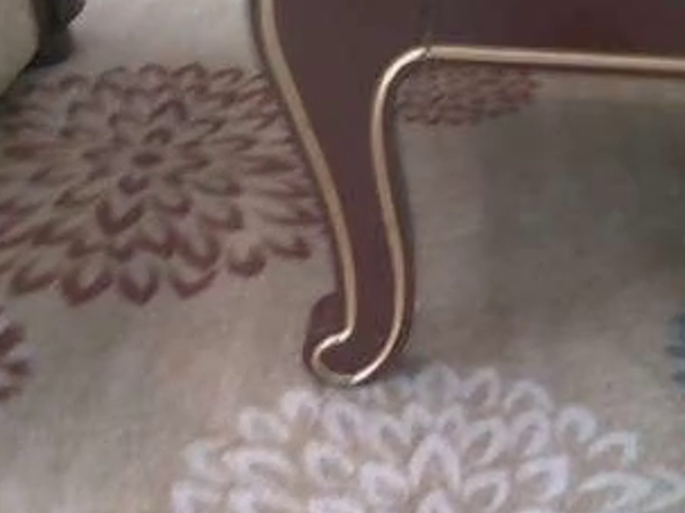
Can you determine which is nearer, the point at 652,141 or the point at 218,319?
the point at 218,319

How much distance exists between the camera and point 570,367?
2.711 ft

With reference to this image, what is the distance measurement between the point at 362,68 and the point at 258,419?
12.26 inches

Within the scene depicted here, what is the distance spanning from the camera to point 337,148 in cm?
66.9

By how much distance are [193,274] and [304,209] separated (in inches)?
6.83

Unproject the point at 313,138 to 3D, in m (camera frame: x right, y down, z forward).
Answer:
(-0.021, -0.084, 0.666)

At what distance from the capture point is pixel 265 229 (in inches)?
39.60

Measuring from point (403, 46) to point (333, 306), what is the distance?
9.91 inches

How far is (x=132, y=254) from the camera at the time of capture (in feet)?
3.161

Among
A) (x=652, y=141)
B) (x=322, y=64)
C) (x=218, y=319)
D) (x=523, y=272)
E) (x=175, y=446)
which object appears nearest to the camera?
(x=322, y=64)

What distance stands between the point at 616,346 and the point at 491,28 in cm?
37.8

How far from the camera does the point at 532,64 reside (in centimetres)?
61.9

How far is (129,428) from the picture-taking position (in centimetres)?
74.9

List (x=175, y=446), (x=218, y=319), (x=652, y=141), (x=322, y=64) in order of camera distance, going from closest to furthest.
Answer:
(x=322, y=64)
(x=175, y=446)
(x=218, y=319)
(x=652, y=141)

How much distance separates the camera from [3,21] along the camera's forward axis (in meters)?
1.155

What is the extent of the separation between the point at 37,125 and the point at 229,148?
263 millimetres

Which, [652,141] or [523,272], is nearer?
[523,272]

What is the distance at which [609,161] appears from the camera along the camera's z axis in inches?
45.34

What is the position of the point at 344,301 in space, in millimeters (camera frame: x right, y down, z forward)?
(2, 39, 749)

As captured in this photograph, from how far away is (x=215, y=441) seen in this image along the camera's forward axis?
0.738m

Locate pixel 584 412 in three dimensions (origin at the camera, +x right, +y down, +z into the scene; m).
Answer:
(0.213, 0.138, 0.775)

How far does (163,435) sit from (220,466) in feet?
0.204

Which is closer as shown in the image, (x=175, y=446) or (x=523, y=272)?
(x=175, y=446)
